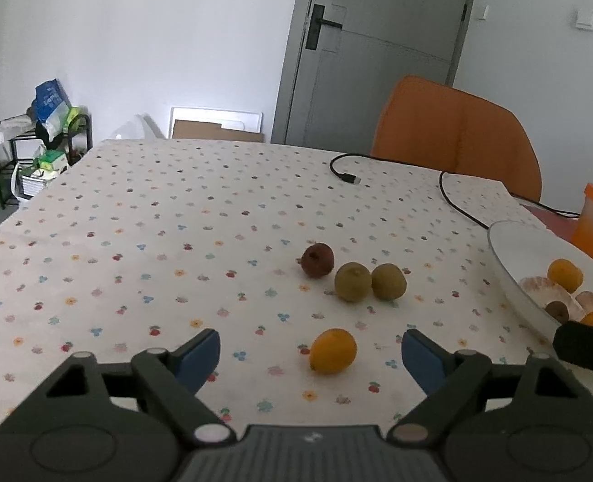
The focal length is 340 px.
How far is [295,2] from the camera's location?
1299mm

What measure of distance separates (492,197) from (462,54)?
1411 mm

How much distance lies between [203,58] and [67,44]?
786 millimetres

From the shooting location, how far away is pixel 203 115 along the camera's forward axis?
1.555 m

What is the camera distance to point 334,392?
169mm

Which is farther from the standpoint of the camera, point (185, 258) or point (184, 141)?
point (184, 141)

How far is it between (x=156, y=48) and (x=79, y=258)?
5.128 feet

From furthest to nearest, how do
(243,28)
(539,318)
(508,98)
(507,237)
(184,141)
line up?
1. (243,28)
2. (508,98)
3. (184,141)
4. (507,237)
5. (539,318)

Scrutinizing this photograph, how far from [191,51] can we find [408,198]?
4.760ft

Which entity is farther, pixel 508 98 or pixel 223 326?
pixel 508 98

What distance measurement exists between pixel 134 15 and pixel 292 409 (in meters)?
1.786

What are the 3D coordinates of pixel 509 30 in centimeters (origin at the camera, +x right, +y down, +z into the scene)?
(91.1, -94.2, 105.7)

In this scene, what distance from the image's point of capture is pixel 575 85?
0.762 metres

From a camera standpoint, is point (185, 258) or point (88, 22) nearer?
point (185, 258)

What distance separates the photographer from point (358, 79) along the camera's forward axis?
152.6 cm

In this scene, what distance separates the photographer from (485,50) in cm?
124.5

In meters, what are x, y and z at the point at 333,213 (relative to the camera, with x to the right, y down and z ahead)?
(0.036, -0.027, 0.338)

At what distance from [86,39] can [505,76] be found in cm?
198.2

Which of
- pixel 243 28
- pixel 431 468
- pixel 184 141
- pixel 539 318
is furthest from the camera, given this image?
pixel 243 28

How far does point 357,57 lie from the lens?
57.64 inches

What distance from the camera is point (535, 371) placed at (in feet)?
0.234

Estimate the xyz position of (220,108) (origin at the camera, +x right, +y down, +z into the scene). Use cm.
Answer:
(-37.8, -65.6, 156.4)

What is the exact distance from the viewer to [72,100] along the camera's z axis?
141.3 cm
